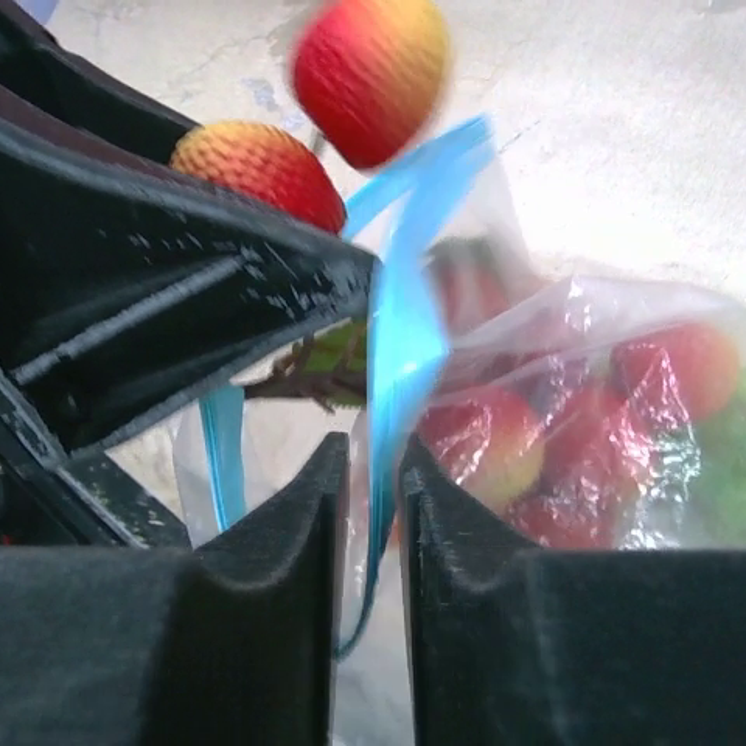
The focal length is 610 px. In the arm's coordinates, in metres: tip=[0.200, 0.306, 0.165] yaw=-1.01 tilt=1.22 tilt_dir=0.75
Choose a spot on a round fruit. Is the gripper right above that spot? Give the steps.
Round fruit: at (679, 372)
Going straight down, the gripper lands at: (521, 498)
Offset right in the picture ≈ 0.073 m
Offset up in the picture ≈ 0.048 m
Picture right, in the arm's axes = (cos(yaw), sin(yaw)) = (cos(-1.01), sin(-1.01)) = (0.532, -0.847)
Picture up, in the arm's axes = (-sin(yaw), cos(yaw)) = (0.847, 0.532)
Move = offset right * picture right + offset up * picture up = 0.073 * (0.532, -0.847) + 0.048 * (0.847, 0.532) = (0.079, -0.036) m
New position = tip + move = (0.200, 0.306) + (0.079, -0.036) = (0.279, 0.270) m
Length of the move = sqrt(0.079^2 + (-0.036)^2) = 0.087 m
Lined up (within 0.02 m)? 0.087 >= 0.02, so no
